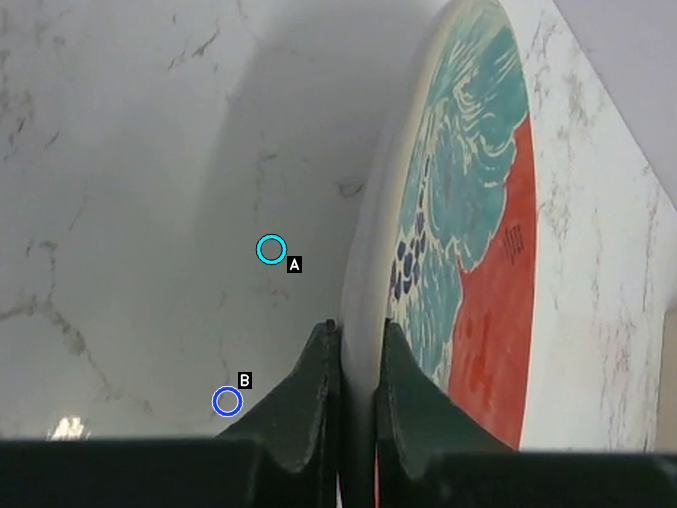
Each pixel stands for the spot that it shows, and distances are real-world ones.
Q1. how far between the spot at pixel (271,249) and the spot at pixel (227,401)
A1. Roughly 2.0 in

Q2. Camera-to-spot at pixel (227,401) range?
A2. Roughly 7.2 in

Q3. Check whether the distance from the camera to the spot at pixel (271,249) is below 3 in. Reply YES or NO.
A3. NO

